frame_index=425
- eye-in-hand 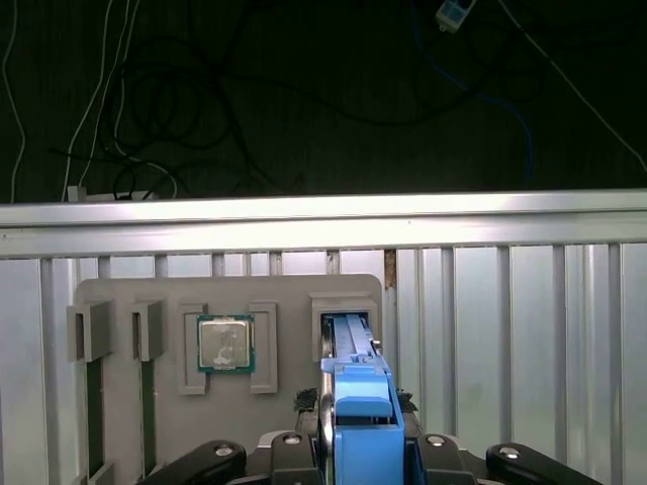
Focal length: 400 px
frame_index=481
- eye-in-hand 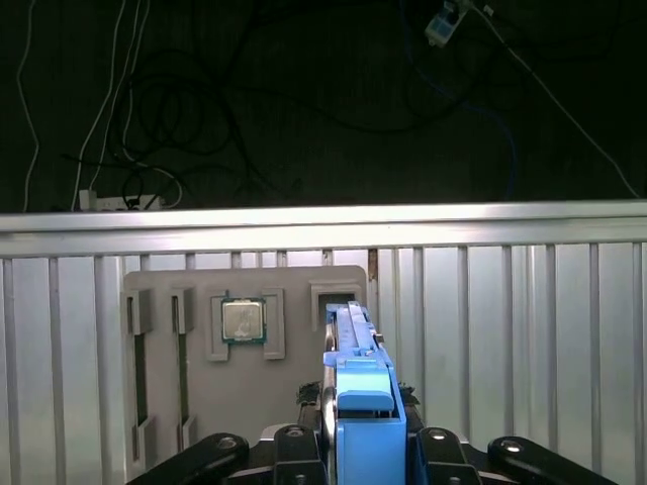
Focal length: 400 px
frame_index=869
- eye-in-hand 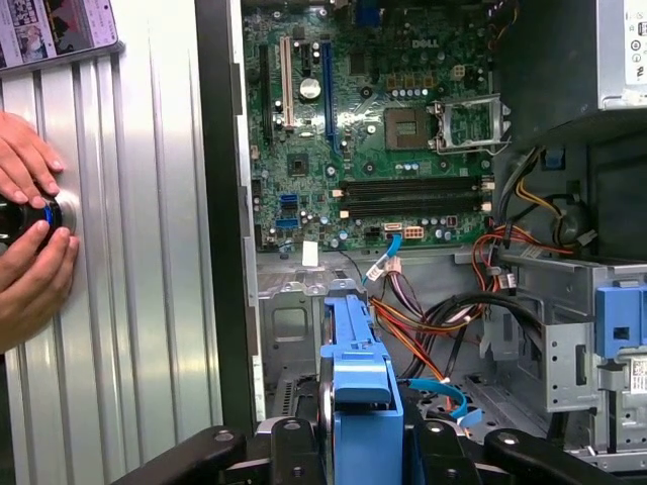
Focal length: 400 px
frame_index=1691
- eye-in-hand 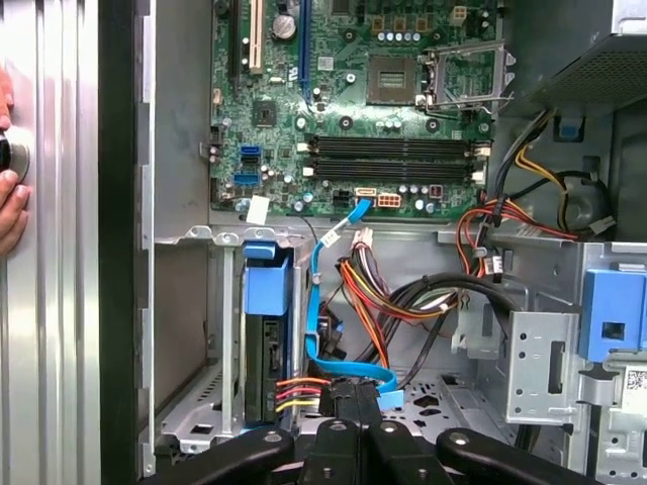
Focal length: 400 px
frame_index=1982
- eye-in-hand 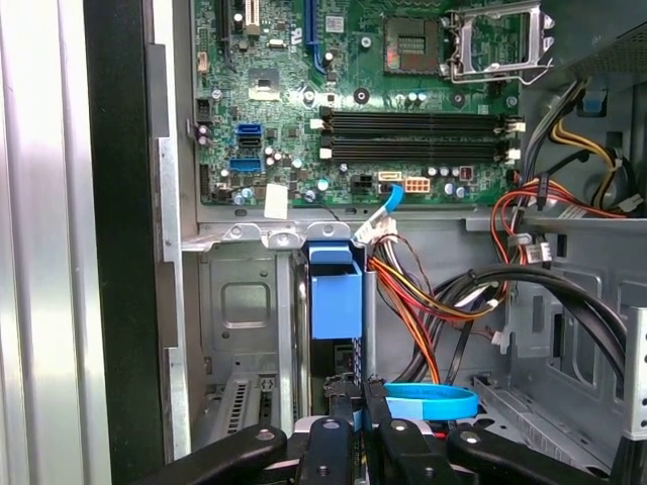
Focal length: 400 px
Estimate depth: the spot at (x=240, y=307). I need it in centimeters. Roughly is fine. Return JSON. {"result_cm": 32}
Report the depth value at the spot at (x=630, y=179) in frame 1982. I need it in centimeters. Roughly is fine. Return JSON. {"result_cm": 34}
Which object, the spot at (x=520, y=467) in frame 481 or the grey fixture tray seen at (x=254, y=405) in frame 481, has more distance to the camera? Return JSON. {"result": "grey fixture tray seen at (x=254, y=405) in frame 481"}
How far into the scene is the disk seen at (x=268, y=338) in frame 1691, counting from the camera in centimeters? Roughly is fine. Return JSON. {"result_cm": 23}
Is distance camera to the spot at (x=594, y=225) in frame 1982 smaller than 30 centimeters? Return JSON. {"result": true}
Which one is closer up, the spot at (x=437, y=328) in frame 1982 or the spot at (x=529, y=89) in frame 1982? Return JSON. {"result": "spot at (x=437, y=328) in frame 1982"}
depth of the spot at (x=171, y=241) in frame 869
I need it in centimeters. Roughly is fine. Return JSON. {"result_cm": 42}
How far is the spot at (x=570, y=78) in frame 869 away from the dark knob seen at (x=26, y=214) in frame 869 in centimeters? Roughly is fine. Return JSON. {"result_cm": 47}
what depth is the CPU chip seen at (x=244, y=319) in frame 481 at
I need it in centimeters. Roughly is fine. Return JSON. {"result_cm": 33}
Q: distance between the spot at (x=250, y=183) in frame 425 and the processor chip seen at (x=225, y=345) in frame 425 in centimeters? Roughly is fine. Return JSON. {"result_cm": 88}
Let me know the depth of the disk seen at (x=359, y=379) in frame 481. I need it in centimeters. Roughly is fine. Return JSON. {"result_cm": 13}
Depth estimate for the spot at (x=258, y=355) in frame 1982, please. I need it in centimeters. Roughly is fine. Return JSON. {"result_cm": 32}
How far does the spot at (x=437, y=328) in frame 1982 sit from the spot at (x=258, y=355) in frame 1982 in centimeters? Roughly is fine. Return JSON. {"result_cm": 14}
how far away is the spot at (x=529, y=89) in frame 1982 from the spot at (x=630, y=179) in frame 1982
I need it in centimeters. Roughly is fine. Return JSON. {"result_cm": 12}
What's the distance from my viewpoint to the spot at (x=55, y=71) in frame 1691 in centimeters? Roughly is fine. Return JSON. {"result_cm": 39}
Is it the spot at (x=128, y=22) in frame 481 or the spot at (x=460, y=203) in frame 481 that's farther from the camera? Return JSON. {"result": "spot at (x=128, y=22) in frame 481"}
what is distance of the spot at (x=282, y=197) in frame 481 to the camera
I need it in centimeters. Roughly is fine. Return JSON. {"result_cm": 117}
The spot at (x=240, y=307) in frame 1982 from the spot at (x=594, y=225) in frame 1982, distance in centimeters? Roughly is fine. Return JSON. {"result_cm": 25}
